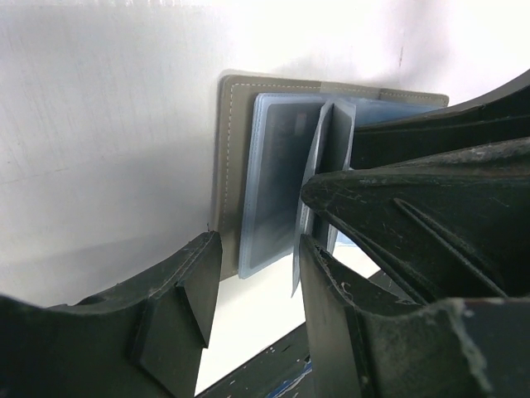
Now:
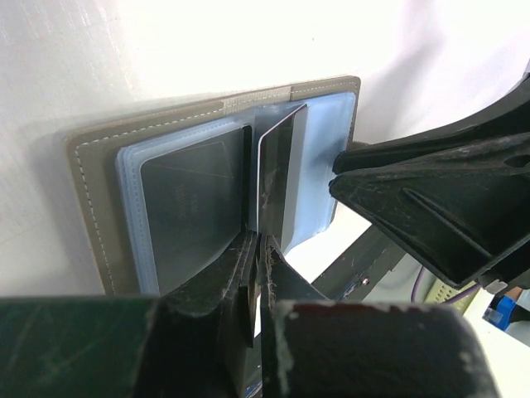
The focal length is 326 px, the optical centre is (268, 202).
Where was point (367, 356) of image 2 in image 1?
on the gripper
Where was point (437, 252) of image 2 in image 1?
moved
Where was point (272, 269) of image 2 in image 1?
on the gripper
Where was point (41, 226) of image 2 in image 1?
[196, 138]
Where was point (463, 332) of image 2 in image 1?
on the gripper
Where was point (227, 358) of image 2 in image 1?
on the gripper
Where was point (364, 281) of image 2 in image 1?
hidden
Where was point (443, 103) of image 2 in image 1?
hidden
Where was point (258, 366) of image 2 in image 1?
on the gripper
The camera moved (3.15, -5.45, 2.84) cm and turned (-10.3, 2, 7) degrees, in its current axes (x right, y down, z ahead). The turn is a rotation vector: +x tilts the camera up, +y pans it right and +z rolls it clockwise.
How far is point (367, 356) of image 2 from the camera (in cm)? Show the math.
Same point in image 1: it moves with the camera, so can't triangulate
Depth ≈ 3.0 cm
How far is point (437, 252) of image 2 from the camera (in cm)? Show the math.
Same point in image 1: it moved, so can't triangulate
Depth ≈ 16.3 cm
